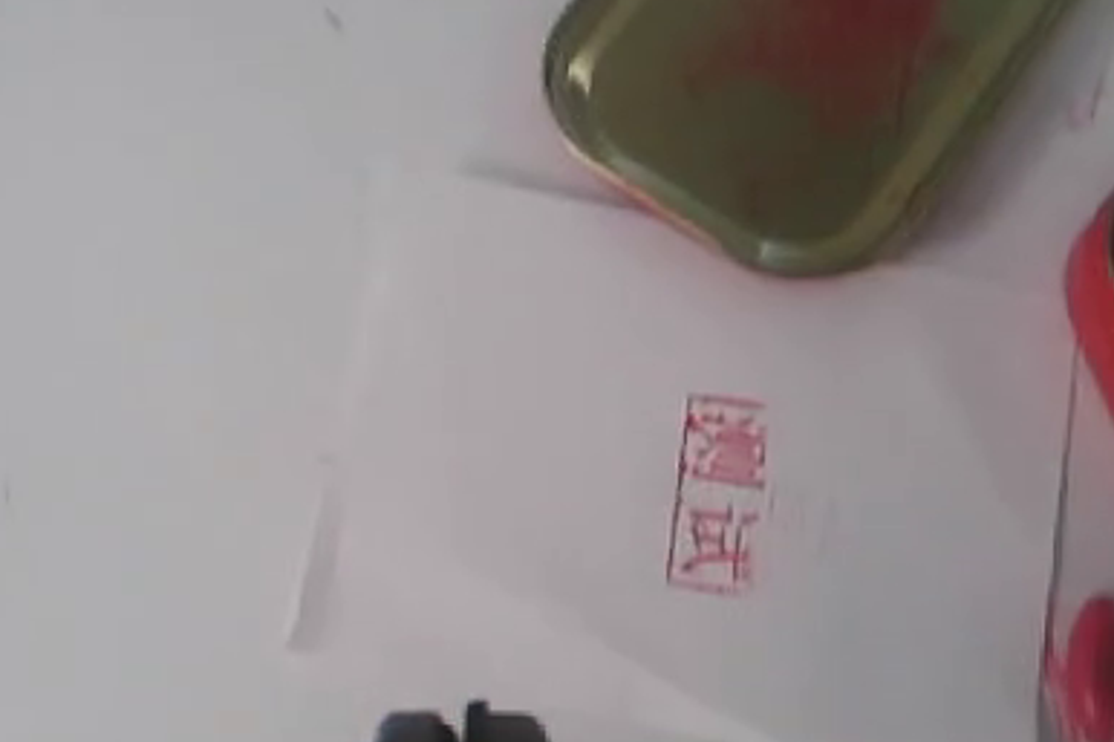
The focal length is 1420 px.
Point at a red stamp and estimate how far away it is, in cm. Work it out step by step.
Pixel: (717, 518)
Opposite edges: (708, 593), (733, 399)
Apparent span = √((733 − 708)² + (593 − 399)²) = 196 px
Real span ≈ 4.0 cm
Depth = focal length × real span / apparent span = 1420 × 4.0 / 196 = 29.0 cm
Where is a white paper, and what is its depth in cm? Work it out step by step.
Pixel: (544, 336)
Opposite edges: (352, 414), (1052, 548)
Apparent span = √((1052 − 352)² + (548 − 414)²) = 713 px
Real span ≈ 14.0 cm
Depth = focal length × real span / apparent span = 1420 × 14.0 / 713 = 27.9 cm
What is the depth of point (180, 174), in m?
0.30
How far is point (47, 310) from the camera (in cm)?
29.4
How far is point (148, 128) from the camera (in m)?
0.30
